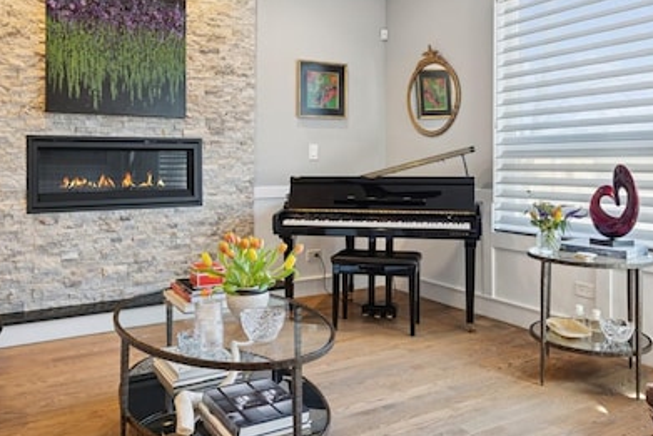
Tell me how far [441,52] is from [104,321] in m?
3.20

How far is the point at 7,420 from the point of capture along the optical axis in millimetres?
2606

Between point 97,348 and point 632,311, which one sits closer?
point 632,311

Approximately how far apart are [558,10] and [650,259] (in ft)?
5.76

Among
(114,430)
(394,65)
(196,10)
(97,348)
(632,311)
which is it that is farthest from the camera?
(394,65)

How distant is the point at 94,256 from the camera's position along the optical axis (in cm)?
406

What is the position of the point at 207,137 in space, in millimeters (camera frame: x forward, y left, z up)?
(4399, 905, 618)

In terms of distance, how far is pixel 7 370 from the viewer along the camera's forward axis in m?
3.23

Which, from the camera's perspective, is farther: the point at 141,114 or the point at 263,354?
the point at 141,114

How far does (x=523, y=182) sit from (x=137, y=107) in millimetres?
2767

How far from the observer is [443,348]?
11.5 feet

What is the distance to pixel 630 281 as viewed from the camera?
2991 millimetres

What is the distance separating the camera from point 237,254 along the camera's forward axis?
6.85 feet

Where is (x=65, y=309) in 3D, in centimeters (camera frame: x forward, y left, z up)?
(391, 173, -61)

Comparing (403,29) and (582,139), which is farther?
(403,29)

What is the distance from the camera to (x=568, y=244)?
119 inches

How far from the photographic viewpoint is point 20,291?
3840mm

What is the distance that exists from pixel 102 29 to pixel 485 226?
304 centimetres

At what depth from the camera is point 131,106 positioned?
13.4ft

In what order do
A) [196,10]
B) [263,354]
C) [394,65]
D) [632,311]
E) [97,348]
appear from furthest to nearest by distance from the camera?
[394,65]
[196,10]
[97,348]
[632,311]
[263,354]

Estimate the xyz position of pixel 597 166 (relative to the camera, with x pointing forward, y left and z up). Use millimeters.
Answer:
(3413, -1647, 316)

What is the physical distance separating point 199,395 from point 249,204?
251 cm

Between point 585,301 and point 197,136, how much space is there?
9.63ft
